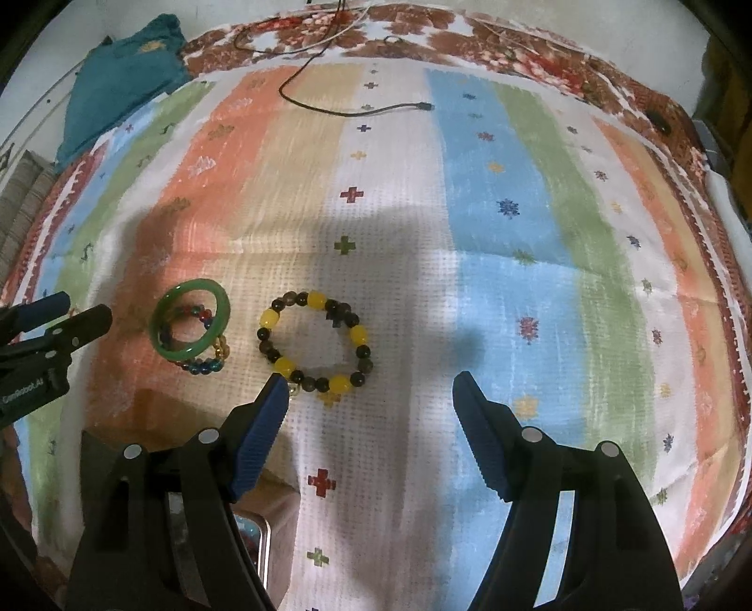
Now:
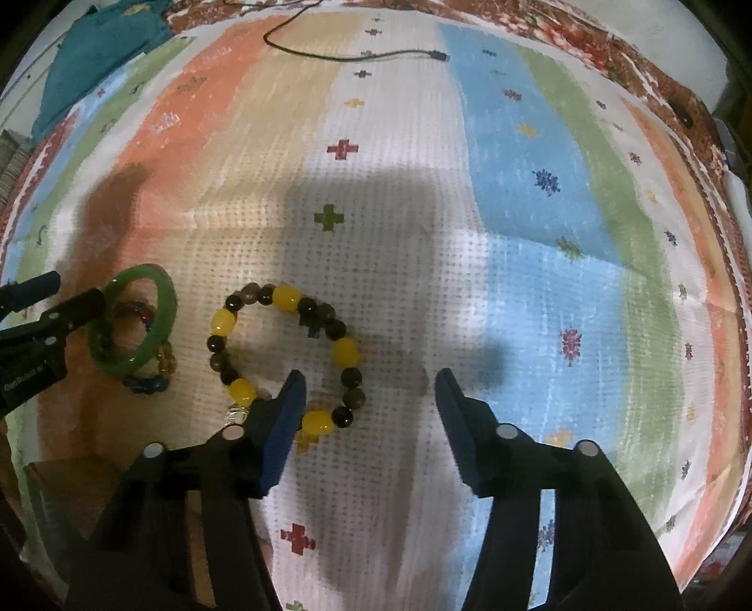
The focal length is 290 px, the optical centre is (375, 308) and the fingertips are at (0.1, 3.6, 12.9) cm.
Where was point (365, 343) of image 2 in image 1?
[371, 329]
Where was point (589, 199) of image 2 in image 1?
[547, 218]
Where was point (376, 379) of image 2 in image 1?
[380, 353]
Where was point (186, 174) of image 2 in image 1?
[230, 211]
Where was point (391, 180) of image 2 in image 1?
[388, 217]
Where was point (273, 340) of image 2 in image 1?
[306, 330]
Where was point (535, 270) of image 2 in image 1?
[494, 275]
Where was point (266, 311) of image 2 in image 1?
[301, 310]
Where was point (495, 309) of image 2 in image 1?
[463, 303]
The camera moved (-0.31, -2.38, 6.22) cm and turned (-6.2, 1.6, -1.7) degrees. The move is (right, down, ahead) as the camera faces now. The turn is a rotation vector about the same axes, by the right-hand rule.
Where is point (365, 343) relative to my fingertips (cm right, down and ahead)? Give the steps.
Same point in image 1: (371, 329)
Lens distortion: small
Corrected for the turn = (371, 329) rotated by (6.2, -1.6, 1.7) degrees = (363, 297)
Parallax in y = 297 − 343 = -46 px
Pixels from centre = 297 − 308 = -11 px
Depth = (focal length × move down − pixels from centre × move ahead) ÷ parallax = (290 × (-2.38) − (-11) × 6.22) ÷ (-46) = (-690.2 − (-68.42)) ÷ (-46) = -621.78 ÷ (-46) = 13.5 cm
Right of the camera = (x − centre x) × depth ÷ focal length = (365 − 375) × 13.5 ÷ 290 = -0.5 cm
Down from the camera = (y − centre y) × depth ÷ focal length = (343 − 308) × 13.5 ÷ 290 = 1.6 cm
Offset = (right, down, depth) − fingertips = (-0.5, 1.6, 13.5) − (0.1, 3.6, 12.9) = (-0.6, -2.0, 0.6) cm
Between the fingers? maybe
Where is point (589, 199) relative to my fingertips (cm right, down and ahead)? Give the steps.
Same point in image 1: (547, 218)
Lens distortion: too large to triangulate
Depth ≈ 16.8 cm
Right of the camera ≈ 16.7 cm
Down from the camera ≈ -8.4 cm
Offset = (right, down, depth) − fingertips = (16.7, -8.4, 16.8) − (0.1, 3.6, 12.9) = (16.6, -12.0, 3.9) cm
Between the fingers? no
